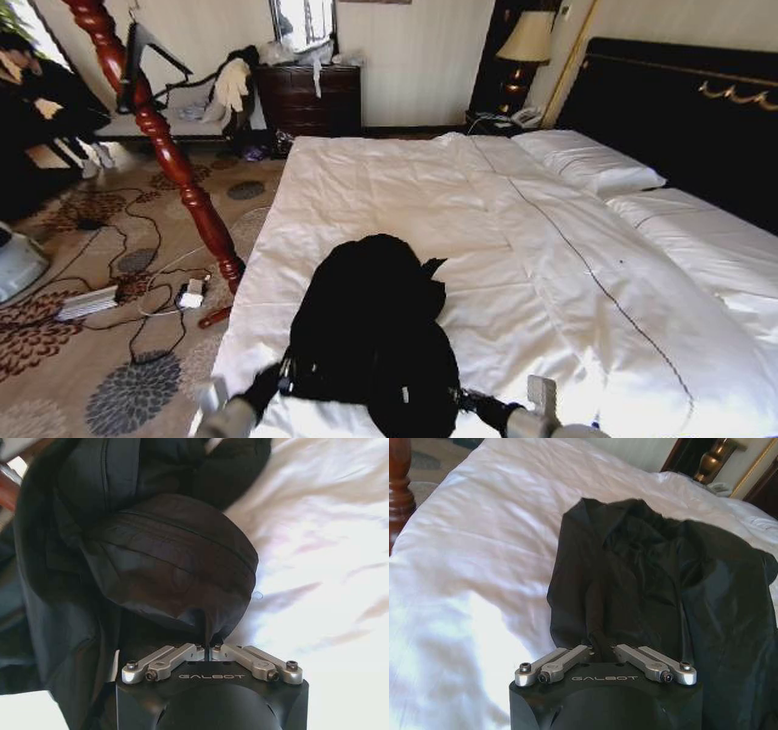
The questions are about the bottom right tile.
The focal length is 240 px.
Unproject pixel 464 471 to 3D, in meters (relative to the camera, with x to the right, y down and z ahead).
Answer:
(-0.305, -0.292, 0.603)

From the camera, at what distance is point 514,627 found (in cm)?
30.3

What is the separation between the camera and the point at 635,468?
5.418ft

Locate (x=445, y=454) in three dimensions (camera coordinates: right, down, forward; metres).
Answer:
(-1.279, -1.211, 2.175)

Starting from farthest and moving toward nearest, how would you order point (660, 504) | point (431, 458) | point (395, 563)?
point (431, 458) → point (660, 504) → point (395, 563)

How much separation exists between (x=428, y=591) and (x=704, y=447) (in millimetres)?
4103

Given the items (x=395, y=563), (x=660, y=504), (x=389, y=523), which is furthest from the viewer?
(x=660, y=504)

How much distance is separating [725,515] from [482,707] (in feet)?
4.431

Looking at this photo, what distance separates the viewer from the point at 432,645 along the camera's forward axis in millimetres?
245

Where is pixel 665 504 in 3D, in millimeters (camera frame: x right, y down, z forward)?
(396, -405, 1166)

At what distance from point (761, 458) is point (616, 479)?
1913 millimetres

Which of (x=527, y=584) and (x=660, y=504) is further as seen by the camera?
(x=660, y=504)

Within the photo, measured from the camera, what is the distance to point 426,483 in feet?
5.598

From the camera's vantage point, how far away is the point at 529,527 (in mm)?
494

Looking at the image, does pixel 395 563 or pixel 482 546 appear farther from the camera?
pixel 482 546

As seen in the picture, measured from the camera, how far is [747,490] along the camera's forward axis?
224.8 cm

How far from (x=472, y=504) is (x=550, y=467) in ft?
1.652

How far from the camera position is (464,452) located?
2373 millimetres

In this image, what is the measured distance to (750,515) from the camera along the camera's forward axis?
1.709 m

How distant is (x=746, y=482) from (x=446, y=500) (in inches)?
106.27

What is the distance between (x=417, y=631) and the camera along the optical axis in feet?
0.817

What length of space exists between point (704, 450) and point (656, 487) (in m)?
2.712

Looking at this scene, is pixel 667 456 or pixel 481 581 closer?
pixel 481 581
